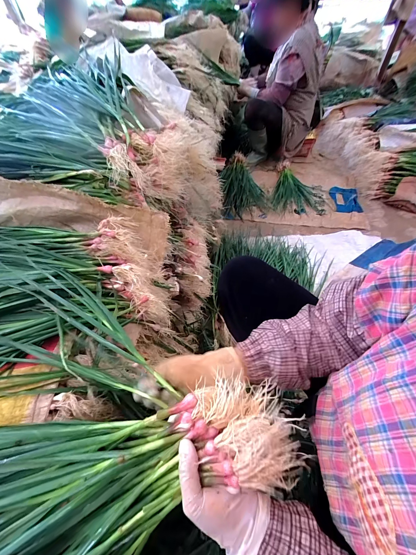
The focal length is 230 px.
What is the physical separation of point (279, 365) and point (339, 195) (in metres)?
1.388

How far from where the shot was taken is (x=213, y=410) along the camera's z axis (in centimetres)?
27.1

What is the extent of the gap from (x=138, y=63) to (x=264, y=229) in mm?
852

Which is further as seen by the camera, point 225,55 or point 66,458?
point 225,55

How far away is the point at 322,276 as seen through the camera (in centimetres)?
104.1

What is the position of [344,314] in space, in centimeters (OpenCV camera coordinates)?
(19.6, 5.3, 33.0)

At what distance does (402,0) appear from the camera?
1636 mm

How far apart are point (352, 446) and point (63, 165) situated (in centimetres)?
71.4

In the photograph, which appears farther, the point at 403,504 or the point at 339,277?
the point at 339,277

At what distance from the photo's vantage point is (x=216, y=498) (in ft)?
0.820

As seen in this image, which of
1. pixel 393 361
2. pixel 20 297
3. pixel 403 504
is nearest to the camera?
pixel 403 504

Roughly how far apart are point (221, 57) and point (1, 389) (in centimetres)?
241.9

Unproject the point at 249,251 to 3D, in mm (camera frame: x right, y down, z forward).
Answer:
(198, -124, 1103)

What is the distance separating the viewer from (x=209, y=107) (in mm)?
926

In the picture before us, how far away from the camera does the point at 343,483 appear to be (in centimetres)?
27.4

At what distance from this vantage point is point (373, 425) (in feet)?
0.781

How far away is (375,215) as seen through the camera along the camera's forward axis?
49.45 inches

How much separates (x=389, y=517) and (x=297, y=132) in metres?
1.764

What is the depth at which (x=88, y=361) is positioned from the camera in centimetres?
44.8

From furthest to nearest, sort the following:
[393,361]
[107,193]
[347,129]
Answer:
[347,129] > [107,193] > [393,361]

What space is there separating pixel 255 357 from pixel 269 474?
0.469ft

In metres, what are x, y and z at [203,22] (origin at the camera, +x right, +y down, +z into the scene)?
(-0.034, -1.955, 1.754)

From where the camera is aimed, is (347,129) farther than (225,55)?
No
